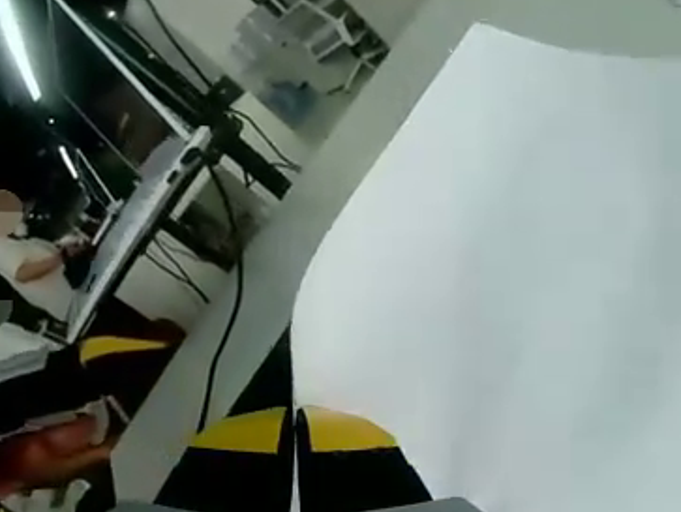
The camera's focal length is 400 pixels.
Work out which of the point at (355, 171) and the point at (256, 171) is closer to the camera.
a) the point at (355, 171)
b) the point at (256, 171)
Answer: a) the point at (355, 171)
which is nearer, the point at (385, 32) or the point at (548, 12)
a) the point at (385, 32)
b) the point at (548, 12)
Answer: b) the point at (548, 12)
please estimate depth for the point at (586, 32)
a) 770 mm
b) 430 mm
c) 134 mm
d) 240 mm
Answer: d) 240 mm
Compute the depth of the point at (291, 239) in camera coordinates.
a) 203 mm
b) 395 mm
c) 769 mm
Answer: b) 395 mm
